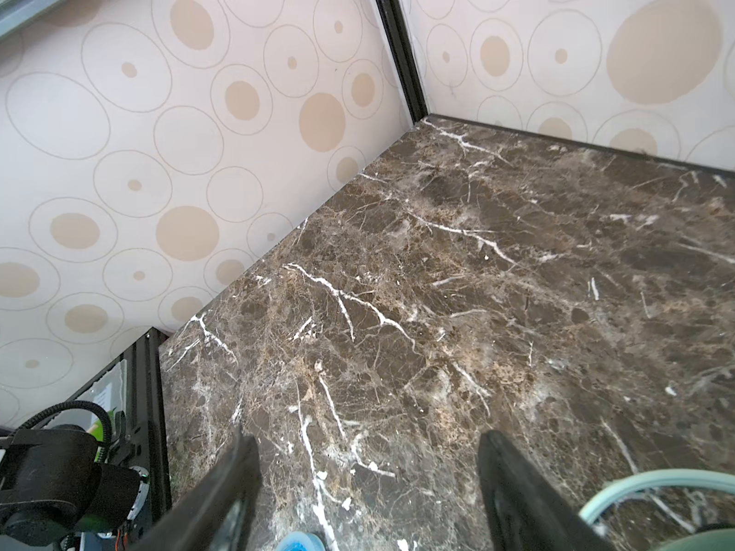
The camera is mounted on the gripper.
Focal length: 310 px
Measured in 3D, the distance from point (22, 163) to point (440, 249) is 60 centimetres.
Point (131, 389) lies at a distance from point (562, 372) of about 65 centimetres.
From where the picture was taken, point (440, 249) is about 44 centimetres away.
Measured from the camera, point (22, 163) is 44 centimetres away.
